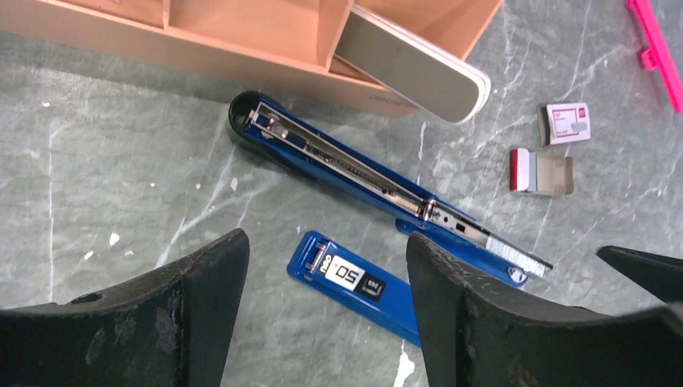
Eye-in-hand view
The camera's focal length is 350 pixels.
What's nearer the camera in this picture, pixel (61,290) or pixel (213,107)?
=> Pixel (61,290)
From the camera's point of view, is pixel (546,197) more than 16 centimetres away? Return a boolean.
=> True
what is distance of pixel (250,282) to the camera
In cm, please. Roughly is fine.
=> 21 centimetres
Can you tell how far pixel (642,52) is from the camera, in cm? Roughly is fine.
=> 44 centimetres
